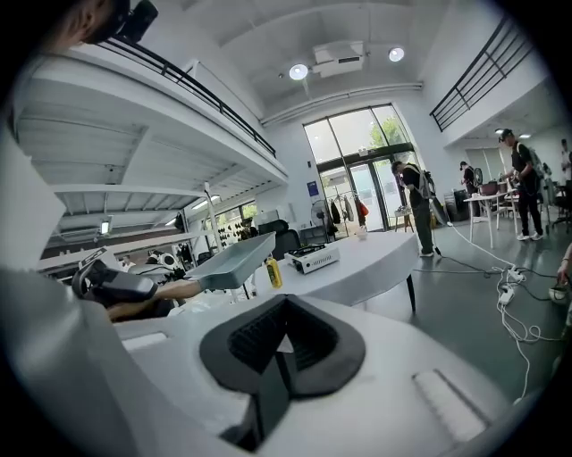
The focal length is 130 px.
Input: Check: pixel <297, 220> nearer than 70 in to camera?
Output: No
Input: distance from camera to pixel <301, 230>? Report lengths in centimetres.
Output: Approximately 396.4 cm.
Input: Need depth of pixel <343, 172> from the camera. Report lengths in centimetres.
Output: It's 373.5 cm away.
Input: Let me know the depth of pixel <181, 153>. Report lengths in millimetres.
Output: Somewhere near 1682 mm.
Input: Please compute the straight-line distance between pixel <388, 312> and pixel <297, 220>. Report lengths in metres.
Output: Looks like 3.359 m.
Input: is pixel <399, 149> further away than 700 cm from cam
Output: No
